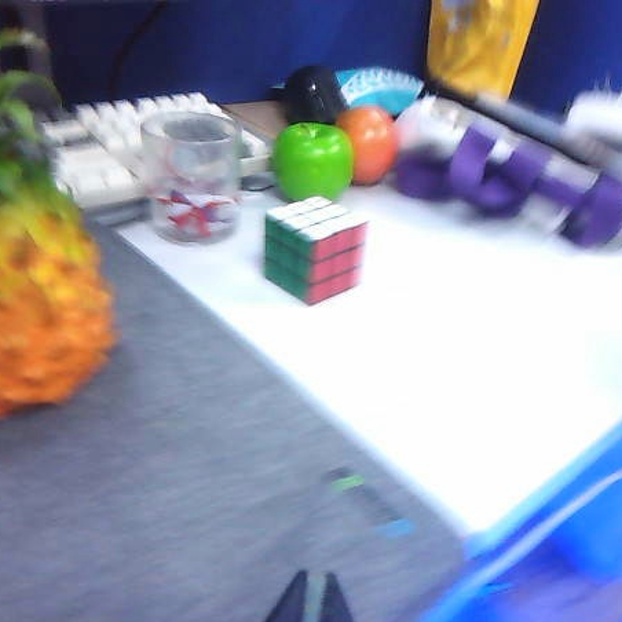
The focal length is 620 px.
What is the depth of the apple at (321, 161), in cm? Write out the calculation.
Real size ≈ 7.6 cm
Edge pixels: (273, 161), (352, 161)
Size in the image = 352 − 273 = 79 px
Distance = focal length × real size ÷ size in the image = 620 × 7.6 ÷ 79 = 59.6 cm
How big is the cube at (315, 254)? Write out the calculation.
Real size ≈ 8.4 cm
Edge pixels: (315, 197), (315, 302)
Size in the image = 302 − 197 = 105 px
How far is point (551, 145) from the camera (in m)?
0.671
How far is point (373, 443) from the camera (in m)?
0.359
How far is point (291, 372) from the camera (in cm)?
40.1
